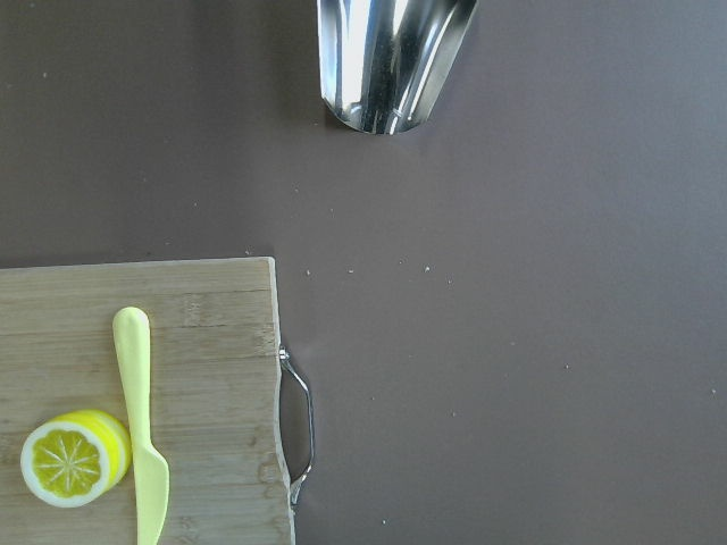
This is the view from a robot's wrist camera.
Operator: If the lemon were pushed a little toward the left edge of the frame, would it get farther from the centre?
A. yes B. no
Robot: A. yes
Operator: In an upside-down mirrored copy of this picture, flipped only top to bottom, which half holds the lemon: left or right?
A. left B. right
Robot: A. left
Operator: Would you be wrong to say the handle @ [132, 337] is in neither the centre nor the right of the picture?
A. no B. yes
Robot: A. no
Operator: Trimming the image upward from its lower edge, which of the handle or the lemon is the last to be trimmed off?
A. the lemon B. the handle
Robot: B. the handle
